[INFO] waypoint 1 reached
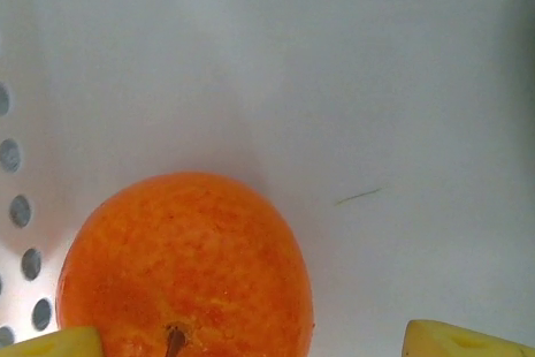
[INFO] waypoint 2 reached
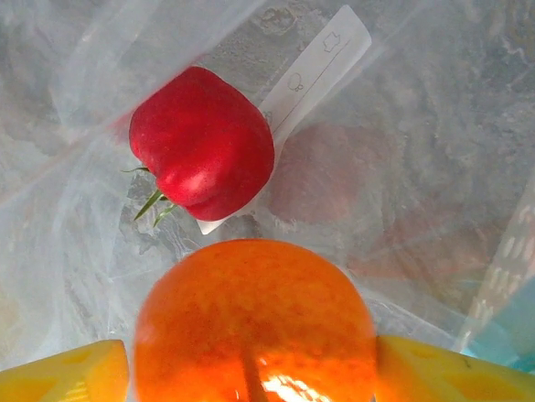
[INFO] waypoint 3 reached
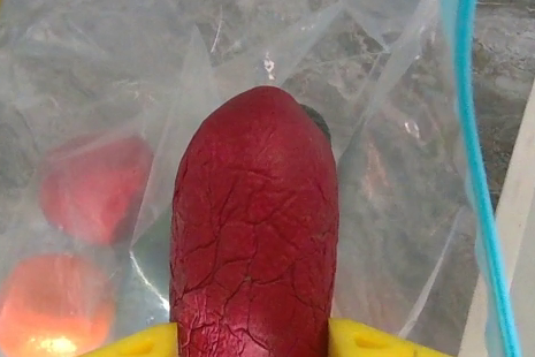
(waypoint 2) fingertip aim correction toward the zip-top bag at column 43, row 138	165 mm to the left, then 9 mm up
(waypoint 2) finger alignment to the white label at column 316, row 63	41 mm to the right, then 66 mm up
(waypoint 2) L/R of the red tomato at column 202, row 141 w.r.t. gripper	left
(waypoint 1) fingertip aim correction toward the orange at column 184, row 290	15 mm to the left, then 10 mm up
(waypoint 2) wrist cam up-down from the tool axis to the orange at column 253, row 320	17 mm up
